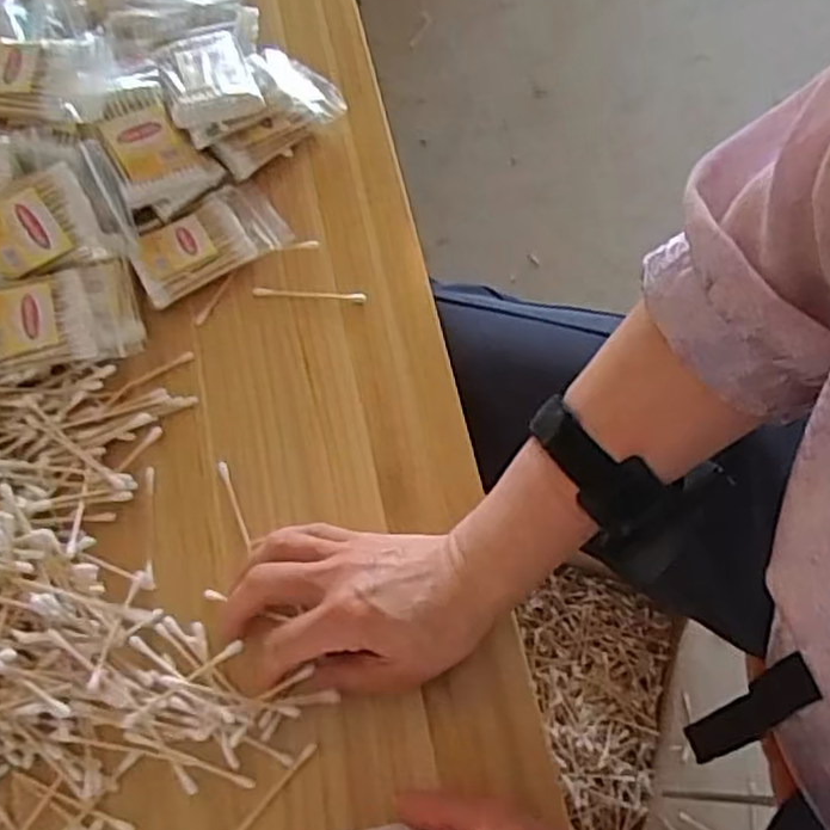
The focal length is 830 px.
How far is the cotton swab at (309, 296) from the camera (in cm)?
54.0
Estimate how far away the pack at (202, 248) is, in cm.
54.1
